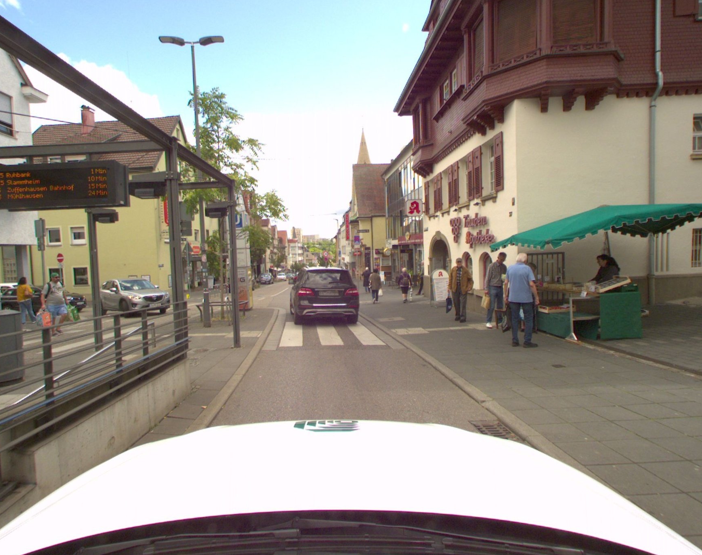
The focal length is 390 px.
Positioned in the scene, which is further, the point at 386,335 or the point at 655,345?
the point at 386,335

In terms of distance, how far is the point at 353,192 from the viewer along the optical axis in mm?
51573

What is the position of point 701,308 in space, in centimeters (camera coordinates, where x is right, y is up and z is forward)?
(785, -68, 957)

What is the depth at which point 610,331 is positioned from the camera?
25.6 ft

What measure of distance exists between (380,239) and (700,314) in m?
37.5

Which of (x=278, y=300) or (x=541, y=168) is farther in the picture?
(x=278, y=300)

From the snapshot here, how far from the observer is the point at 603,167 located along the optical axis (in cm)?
1031

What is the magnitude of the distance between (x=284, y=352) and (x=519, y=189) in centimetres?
708

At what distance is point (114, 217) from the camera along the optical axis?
7.78m

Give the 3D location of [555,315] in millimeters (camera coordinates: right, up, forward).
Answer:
(4144, -760, 8440)

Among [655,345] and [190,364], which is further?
[655,345]

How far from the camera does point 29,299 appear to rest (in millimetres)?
13573

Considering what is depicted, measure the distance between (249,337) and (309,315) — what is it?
83.8 inches

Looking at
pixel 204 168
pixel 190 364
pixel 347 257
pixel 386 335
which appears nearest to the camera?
pixel 190 364

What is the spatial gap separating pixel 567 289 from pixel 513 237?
156 centimetres

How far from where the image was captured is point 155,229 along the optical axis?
25663mm

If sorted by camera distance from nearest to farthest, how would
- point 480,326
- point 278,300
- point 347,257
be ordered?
point 480,326 < point 278,300 < point 347,257

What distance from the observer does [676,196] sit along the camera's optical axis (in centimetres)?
1045

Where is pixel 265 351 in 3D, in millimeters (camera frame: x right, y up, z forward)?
(-1722, -1456, 7743)

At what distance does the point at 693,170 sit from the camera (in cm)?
1046

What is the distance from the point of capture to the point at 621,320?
7794mm

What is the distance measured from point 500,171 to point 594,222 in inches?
148

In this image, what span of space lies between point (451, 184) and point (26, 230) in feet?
53.1
